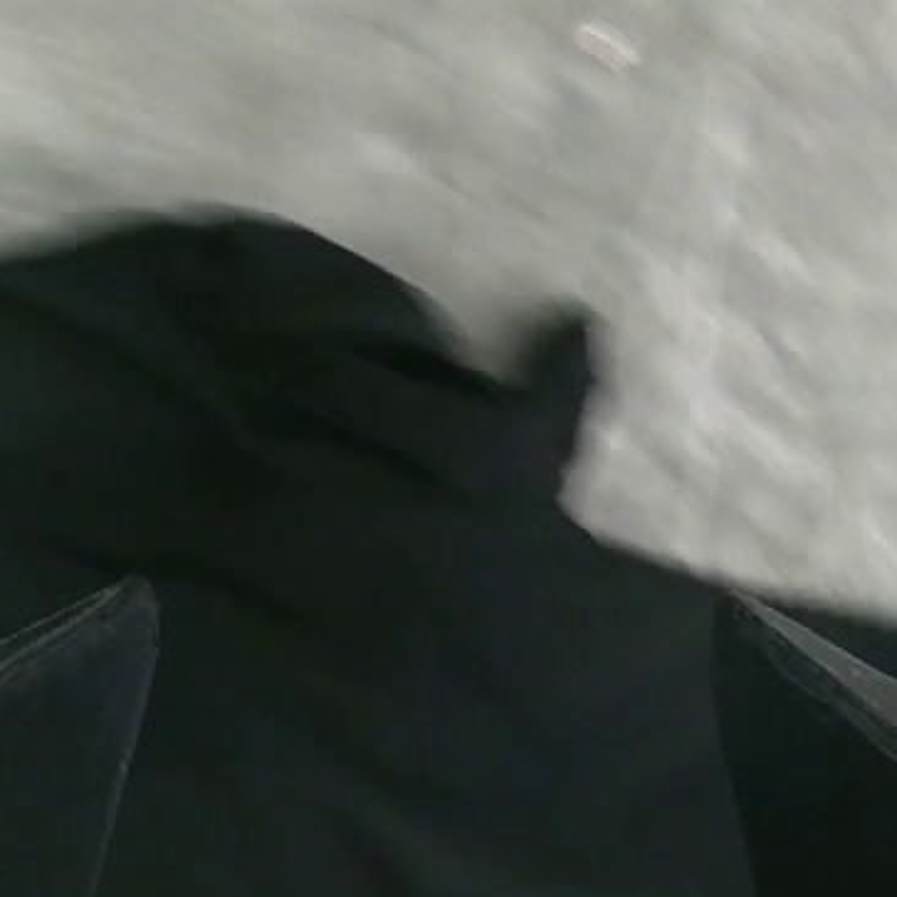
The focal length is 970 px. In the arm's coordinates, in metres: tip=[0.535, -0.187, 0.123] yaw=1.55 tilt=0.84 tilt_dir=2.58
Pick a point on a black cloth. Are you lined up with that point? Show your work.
Black cloth: at (300, 641)
Where the gripper would land, going straight down: (237, 498)
Gap right in the picture ≈ 0.016 m
Gap up in the picture ≈ -0.040 m
Picture right, in the arm's axes = (cos(yaw), sin(yaw)) = (cos(1.55), sin(1.55)) = (0.021, 1.000)
Picture up, in the arm's axes = (-sin(yaw), cos(yaw)) = (-1.000, 0.021)
Move = gap right × picture right + gap up × picture up = 0.016 × (0.021, 1.000) + (-0.040) × (-1.000, 0.021) = (0.040, 0.015) m
Goal = tip + move = (0.535, -0.187) + (0.040, 0.015) = (0.575, -0.172) m
Length of the move = √(0.040² + 0.015²) = 0.043 m
Lined up (within 0.02 m)? 0.043 ≥ 0.02, so no
